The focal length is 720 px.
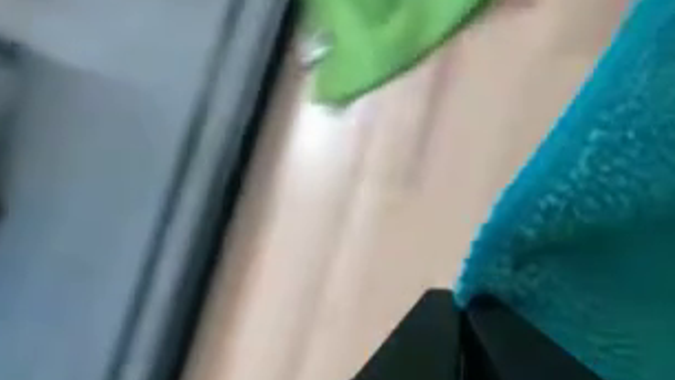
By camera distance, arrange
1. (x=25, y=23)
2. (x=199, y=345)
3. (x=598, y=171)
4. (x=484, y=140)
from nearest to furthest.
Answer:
(x=598, y=171)
(x=484, y=140)
(x=199, y=345)
(x=25, y=23)

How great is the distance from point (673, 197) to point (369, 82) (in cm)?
34.3

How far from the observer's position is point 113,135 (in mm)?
2407

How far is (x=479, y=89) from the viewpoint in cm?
38.9

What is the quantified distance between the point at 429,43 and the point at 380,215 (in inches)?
4.12

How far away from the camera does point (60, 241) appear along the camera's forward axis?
2449 mm

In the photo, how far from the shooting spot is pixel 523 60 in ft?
1.23

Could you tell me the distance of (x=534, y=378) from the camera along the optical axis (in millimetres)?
74

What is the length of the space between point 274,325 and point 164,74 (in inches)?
77.75

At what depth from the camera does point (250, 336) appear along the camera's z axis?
0.46m

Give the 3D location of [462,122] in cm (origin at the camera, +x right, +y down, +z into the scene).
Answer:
(7.0, -3.7, 39.2)

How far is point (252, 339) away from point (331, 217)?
0.09 meters

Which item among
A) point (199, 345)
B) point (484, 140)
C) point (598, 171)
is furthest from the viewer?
point (199, 345)

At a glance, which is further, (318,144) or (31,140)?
(31,140)

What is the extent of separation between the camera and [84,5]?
2785 millimetres

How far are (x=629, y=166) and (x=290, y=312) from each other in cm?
35.3

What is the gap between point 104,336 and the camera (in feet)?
7.05

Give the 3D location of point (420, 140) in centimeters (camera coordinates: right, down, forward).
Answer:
(4.8, -2.8, 40.8)

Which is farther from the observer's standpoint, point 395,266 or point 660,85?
point 395,266

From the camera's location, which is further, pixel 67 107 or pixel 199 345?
pixel 67 107

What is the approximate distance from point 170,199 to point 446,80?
5.866ft

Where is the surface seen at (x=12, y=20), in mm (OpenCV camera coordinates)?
(-1371, -715, 3172)

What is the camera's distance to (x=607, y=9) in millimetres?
349
